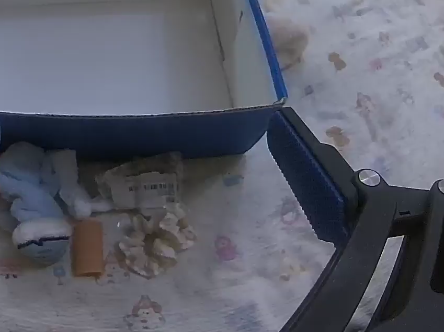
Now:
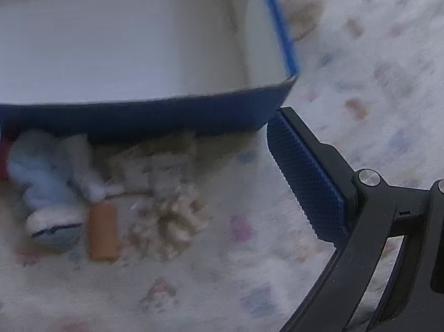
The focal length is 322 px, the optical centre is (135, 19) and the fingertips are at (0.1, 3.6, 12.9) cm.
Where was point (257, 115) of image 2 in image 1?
[245, 136]
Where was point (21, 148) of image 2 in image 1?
[10, 160]
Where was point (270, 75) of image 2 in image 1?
[259, 99]
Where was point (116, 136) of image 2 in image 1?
[103, 155]
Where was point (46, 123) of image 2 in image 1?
[37, 135]
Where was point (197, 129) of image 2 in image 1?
[184, 151]
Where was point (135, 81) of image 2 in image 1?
[124, 102]
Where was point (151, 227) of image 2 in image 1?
[137, 245]
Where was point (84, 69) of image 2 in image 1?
[73, 87]
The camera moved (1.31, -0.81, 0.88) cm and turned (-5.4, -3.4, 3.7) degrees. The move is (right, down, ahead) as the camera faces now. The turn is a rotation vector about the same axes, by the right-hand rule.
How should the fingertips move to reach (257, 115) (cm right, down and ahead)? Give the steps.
In image 1: (245, 136)
Lens distortion: too large to triangulate
Estimated depth ≈ 23.5 cm
Right of the camera ≈ 9.7 cm
Down from the camera ≈ 7.6 cm
Offset = (right, down, depth) - fingertips = (9.7, 7.6, 23.5) - (0.1, 3.6, 12.9) = (9.6, 4.0, 10.6) cm
Would the fingertips close on that exact spot? no
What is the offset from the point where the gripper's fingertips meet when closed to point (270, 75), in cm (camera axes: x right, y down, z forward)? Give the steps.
In image 1: (259, 99)
Lens distortion: too large to triangulate
Estimated depth ≈ 23.0 cm
Right of the camera ≈ 10.4 cm
Down from the camera ≈ 4.3 cm
Offset = (right, down, depth) - fingertips = (10.4, 4.3, 23.0) - (0.1, 3.6, 12.9) = (10.3, 0.7, 10.1) cm
Would the fingertips close on that exact spot? no
